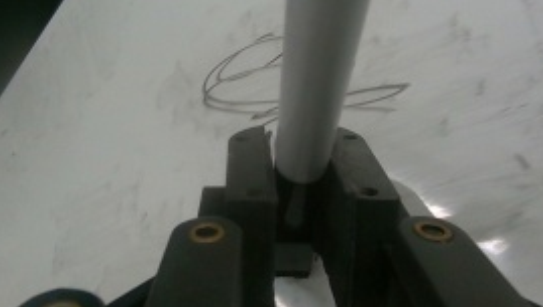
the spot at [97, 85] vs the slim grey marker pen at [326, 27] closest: The slim grey marker pen at [326, 27].
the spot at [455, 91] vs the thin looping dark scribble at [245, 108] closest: The spot at [455, 91].
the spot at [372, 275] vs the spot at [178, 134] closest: The spot at [372, 275].
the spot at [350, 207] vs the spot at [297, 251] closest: The spot at [350, 207].
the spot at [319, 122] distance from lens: 77 mm.
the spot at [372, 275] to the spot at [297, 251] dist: 22 mm.
